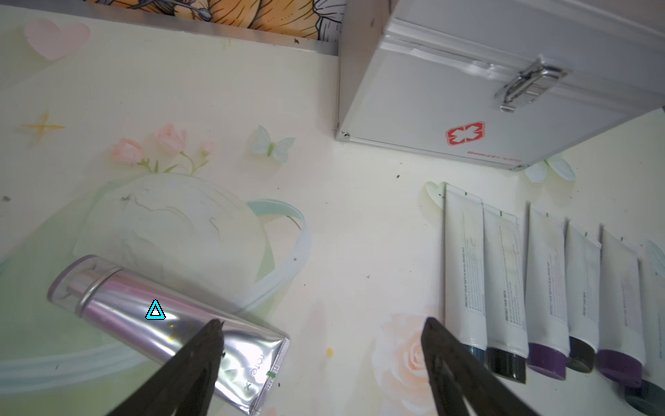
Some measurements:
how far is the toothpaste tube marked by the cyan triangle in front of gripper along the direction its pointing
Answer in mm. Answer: 51
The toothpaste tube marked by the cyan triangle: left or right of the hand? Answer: left
